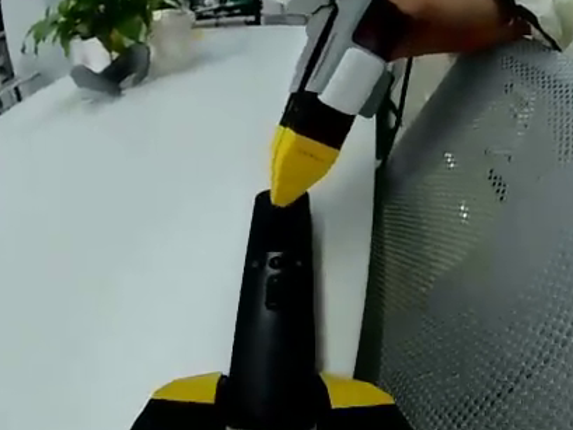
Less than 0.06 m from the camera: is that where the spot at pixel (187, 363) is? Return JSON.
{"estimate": false}

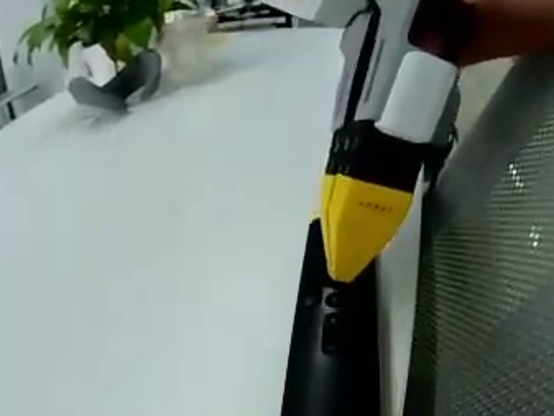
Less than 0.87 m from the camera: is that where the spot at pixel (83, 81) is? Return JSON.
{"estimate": true}

